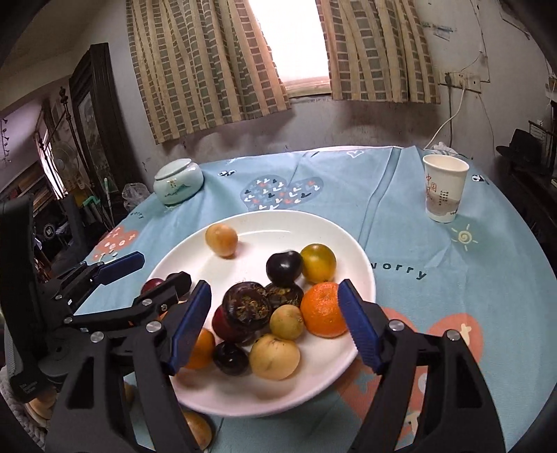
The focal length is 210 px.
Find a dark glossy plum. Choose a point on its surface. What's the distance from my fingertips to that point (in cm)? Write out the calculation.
Where the fingertips would meet: at (277, 286), depth ~ 12.9 cm
Dark glossy plum: at (285, 266), depth ~ 18.5 cm
Forward = object depth - fingertip depth = 18.5 - 12.9 = 5.6 cm
Right of the fingertips ~ 0.7 cm
Down from the fingertips ~ -0.2 cm
Straight-line distance = sqrt(forward**2 + right**2 + down**2) = sqrt(5.6**2 + 0.7**2 + (-0.2)**2) = 5.6 cm
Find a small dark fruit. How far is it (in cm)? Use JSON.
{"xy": [230, 359], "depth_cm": 14.4}
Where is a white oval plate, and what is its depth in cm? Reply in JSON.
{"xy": [265, 233], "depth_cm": 29.2}
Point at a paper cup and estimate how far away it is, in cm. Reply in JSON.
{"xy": [445, 172], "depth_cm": 19.9}
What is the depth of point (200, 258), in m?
0.285
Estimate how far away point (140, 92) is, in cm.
102.0
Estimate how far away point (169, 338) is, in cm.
6.7
